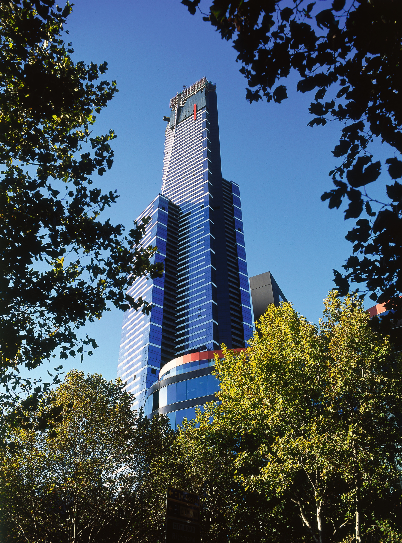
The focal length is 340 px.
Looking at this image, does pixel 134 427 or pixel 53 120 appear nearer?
pixel 53 120

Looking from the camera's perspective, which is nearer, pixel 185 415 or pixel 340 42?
pixel 340 42

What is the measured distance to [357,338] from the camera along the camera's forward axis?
52.5 ft

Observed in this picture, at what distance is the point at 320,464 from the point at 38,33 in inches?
635

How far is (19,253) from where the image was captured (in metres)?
7.85

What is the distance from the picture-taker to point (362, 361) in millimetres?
15414

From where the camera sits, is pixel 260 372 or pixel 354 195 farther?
pixel 260 372

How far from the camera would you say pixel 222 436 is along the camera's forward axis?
16.5 m

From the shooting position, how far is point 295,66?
4910 mm

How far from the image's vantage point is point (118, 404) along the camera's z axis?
59.3 ft

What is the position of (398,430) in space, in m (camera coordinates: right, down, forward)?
(8.86, 7.14, 15.27)

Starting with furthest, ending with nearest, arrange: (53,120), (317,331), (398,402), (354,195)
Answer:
(317,331), (398,402), (53,120), (354,195)

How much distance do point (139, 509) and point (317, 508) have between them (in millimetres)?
8012

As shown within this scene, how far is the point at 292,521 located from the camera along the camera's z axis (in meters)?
17.0

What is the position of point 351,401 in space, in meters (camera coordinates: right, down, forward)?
(6.69, 5.78, 15.16)

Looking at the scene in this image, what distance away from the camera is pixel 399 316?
5.26 m

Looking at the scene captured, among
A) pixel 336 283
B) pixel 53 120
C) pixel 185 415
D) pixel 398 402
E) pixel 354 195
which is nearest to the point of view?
pixel 354 195

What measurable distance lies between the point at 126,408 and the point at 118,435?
72.8 inches

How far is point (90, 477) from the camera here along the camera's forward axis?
1497 centimetres

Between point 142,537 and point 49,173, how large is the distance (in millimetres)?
16473

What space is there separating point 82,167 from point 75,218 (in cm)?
145

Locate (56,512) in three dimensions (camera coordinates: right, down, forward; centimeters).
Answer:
(-700, 1163, 1645)

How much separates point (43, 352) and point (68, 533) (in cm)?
1136
